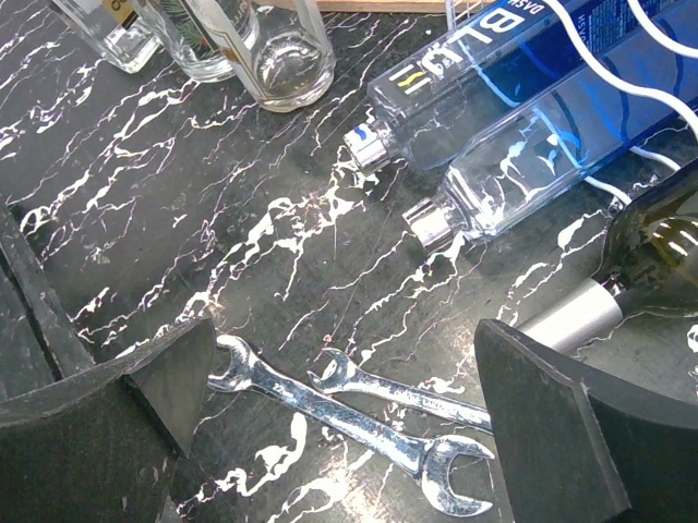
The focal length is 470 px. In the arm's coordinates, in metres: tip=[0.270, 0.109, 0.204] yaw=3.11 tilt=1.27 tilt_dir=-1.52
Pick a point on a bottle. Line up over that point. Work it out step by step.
Bottle: pixel (688, 256)
Going straight down, the gripper lands at: (412, 397)
Gap right in the picture ≈ 0.156 m
Gap up in the picture ≈ 0.057 m
Picture right, in the arm's axes = (cos(yaw), sin(yaw)) = (cos(3.11), sin(3.11)) = (-1.000, 0.032)
Picture up, in the arm's axes = (-sin(yaw), cos(yaw)) = (-0.032, -1.000)
Move = gap right · picture right + gap up · picture up = 0.156 · (-1.000, 0.032) + 0.057 · (-0.032, -1.000) = (-0.158, -0.052) m
Goal = tip + move = (0.270, 0.109) + (-0.158, -0.052) = (0.112, 0.057) m
Length of the move = √((-0.158)² + (-0.052)²) = 0.166 m
Already lined up (within 0.02 m)? 0.166 ≥ 0.02, so no
